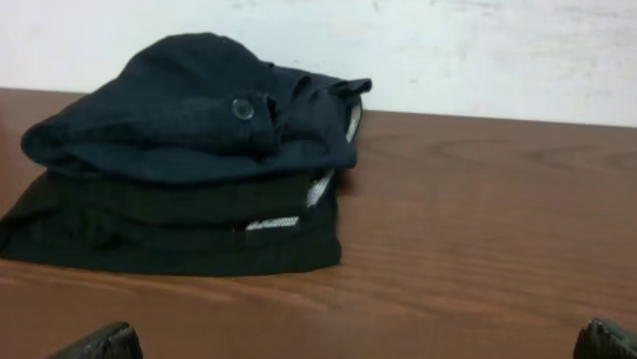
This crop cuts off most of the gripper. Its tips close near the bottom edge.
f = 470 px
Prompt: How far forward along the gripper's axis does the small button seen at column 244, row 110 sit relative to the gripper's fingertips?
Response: Measured along the approach axis, the fingertips are short of the small button seen at column 244, row 110 by 11 in.

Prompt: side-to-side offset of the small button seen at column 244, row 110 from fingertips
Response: Centering the tool tip on the small button seen at column 244, row 110 calls for a sideways translation of 4 in left.

